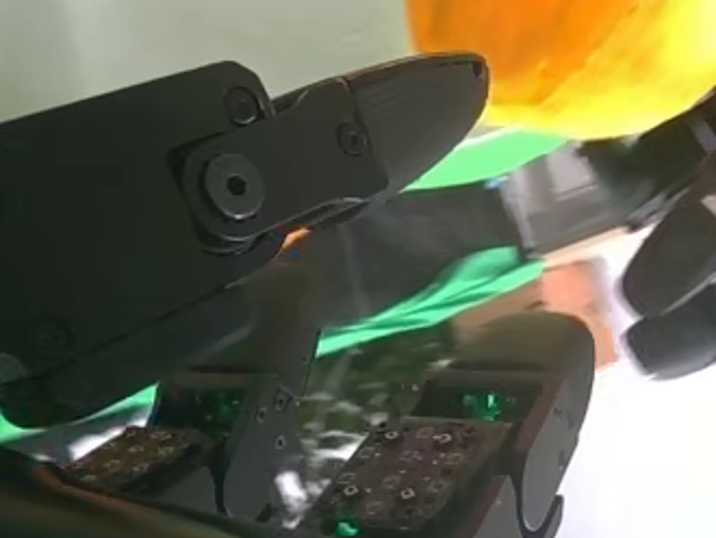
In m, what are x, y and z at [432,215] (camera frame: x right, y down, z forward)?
(0.114, -0.078, 1.278)

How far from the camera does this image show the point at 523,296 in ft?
8.224

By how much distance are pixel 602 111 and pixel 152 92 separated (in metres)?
0.122

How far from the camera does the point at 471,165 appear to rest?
2.600 feet

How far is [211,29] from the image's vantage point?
0.258 m

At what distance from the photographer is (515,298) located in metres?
2.523

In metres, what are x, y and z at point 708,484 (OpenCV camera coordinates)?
(1.114, 0.683, 2.552)

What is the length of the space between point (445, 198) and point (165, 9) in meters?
1.061

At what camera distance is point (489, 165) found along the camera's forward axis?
2.678 ft

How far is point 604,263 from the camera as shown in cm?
269.0

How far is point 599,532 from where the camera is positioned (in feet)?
9.519

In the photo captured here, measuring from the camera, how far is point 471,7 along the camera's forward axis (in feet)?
0.659

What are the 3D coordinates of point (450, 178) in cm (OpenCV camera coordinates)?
(8.9, -8.5, 82.0)

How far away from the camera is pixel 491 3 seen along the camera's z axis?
194 mm
